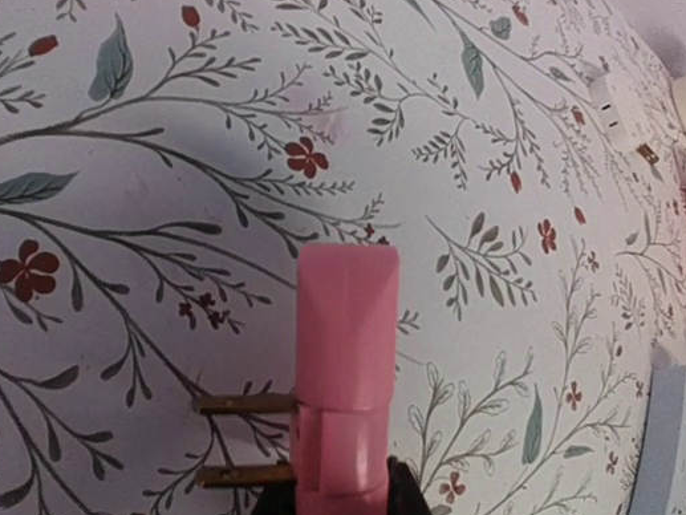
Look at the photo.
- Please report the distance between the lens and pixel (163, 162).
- 120 millimetres
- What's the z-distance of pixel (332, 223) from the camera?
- 144 millimetres
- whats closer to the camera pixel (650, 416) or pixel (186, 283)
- pixel (186, 283)
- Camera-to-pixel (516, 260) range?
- 188 millimetres
